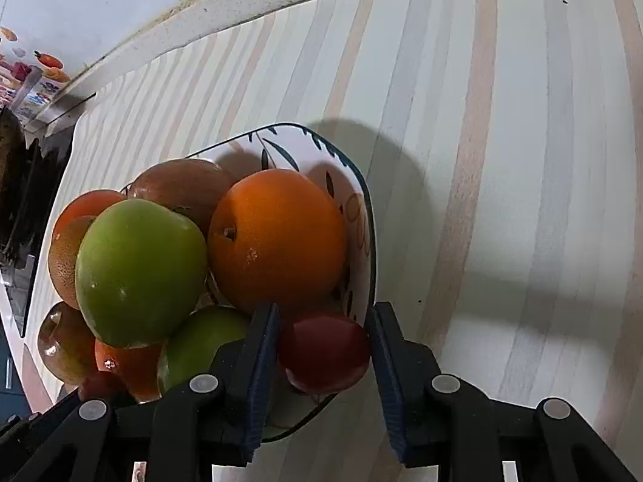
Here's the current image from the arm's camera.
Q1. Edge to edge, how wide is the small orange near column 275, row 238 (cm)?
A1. 5.5 cm

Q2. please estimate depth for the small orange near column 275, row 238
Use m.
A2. 0.132 m

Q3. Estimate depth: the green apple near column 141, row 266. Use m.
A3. 0.120 m

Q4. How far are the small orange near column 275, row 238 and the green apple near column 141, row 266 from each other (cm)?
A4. 4.9 cm

